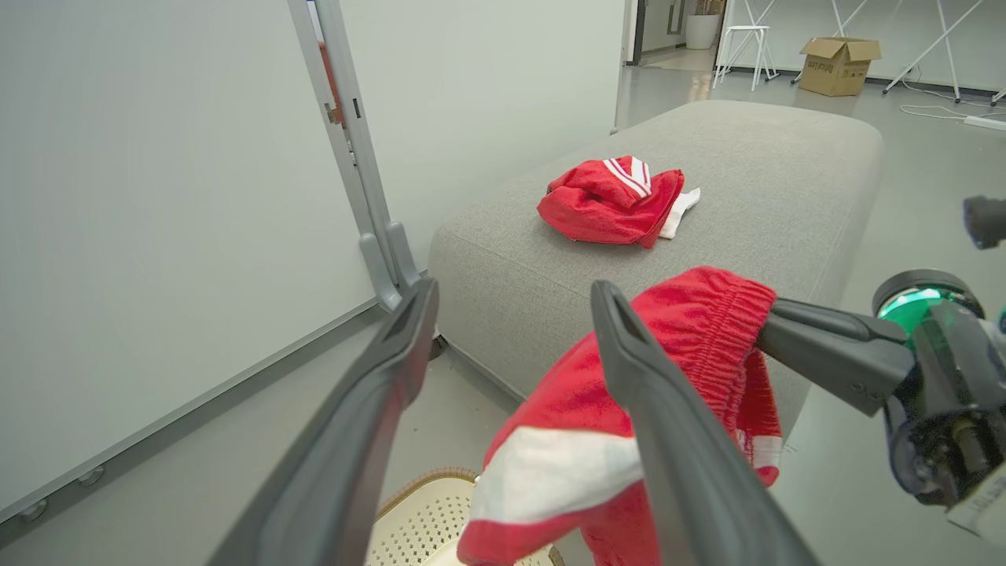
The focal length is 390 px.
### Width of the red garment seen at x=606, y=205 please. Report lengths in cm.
14.9 cm.

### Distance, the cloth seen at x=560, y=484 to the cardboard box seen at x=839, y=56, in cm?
352.7 cm.

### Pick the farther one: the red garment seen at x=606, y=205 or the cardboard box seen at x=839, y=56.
The cardboard box.

